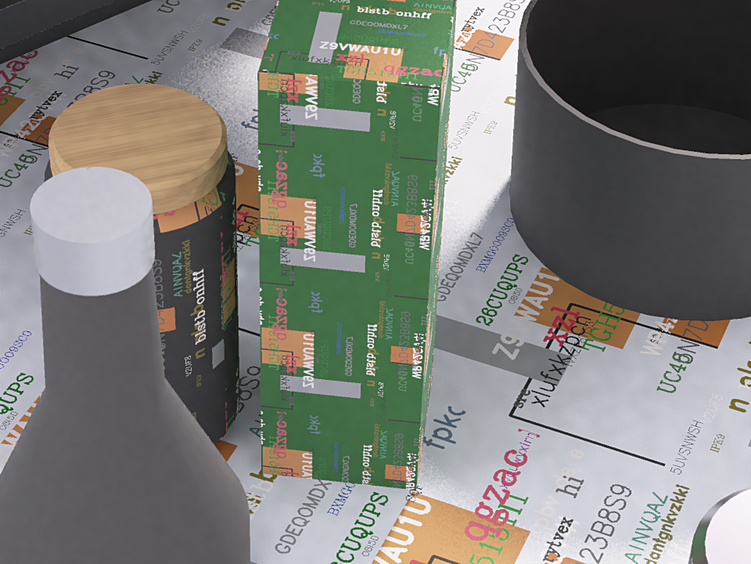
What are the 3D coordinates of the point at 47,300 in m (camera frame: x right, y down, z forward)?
(-0.083, 0.005, 0.514)

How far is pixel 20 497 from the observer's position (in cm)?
55.2

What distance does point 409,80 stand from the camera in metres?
0.714

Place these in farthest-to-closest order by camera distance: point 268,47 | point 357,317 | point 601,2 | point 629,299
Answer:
point 601,2
point 629,299
point 357,317
point 268,47

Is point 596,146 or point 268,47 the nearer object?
point 268,47

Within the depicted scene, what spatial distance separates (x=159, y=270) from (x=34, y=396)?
0.133m

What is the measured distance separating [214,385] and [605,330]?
0.193m

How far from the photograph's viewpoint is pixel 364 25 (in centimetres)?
73.9

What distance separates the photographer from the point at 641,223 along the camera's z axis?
0.899 metres

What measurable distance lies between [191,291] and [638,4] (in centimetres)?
32.8

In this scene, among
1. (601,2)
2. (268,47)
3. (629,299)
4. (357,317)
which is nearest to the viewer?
(268,47)

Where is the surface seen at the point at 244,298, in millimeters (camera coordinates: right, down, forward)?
(-60, 7, 933)

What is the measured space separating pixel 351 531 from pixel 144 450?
0.298m

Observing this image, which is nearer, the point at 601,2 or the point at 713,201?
the point at 713,201

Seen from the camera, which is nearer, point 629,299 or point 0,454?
point 0,454

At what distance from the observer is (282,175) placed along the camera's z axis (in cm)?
74.5

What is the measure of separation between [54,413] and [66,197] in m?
0.065

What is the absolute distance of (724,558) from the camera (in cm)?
67.7

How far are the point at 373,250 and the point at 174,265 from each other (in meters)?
0.078

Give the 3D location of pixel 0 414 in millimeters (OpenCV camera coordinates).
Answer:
(-160, 57, 872)

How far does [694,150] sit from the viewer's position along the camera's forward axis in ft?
3.349

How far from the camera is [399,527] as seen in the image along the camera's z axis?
830 millimetres

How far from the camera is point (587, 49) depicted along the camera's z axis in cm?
101.3
